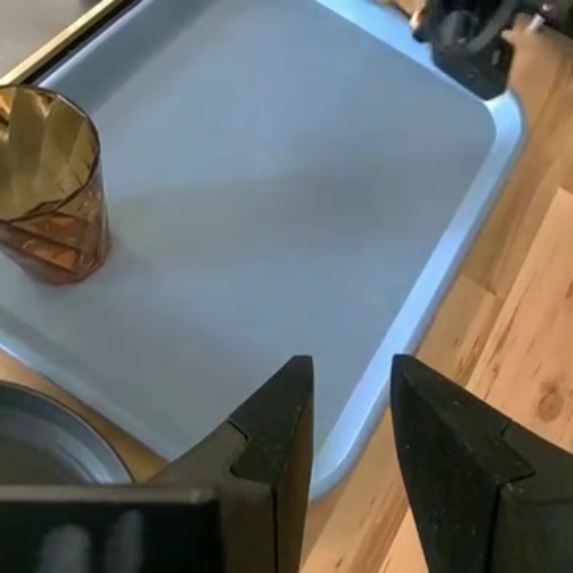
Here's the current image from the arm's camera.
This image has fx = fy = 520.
is the tray at (309, 161) left of the jaws
Format: JSON -> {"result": true}
left or right for the amber patterned cup
Format: JSON -> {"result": "left"}
how much further forward from the jaw tips to the tray at (309, 161)
I need it in centimeters. Format: JSON -> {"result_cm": 36.0}
